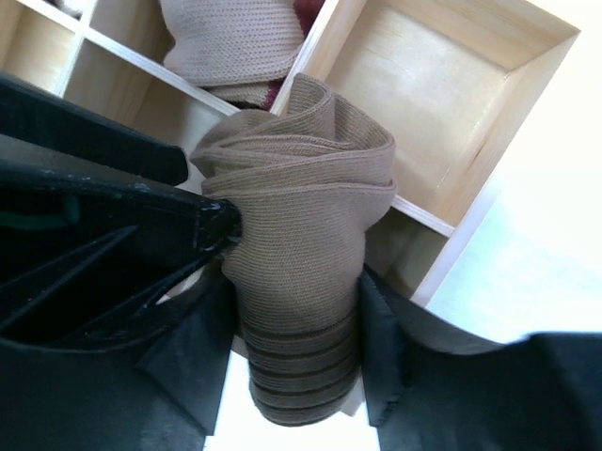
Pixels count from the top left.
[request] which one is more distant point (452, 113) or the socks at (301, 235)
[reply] The more distant is point (452, 113).
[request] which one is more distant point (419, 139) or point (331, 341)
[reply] The more distant is point (419, 139).
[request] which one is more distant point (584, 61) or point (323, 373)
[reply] The more distant is point (584, 61).
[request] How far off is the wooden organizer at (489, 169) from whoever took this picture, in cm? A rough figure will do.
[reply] Depth: 12 cm.
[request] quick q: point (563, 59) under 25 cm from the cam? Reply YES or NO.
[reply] YES.
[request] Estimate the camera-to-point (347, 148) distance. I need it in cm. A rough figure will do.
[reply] 10 cm or so.
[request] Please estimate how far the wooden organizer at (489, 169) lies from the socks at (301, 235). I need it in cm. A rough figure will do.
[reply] That's roughly 7 cm.
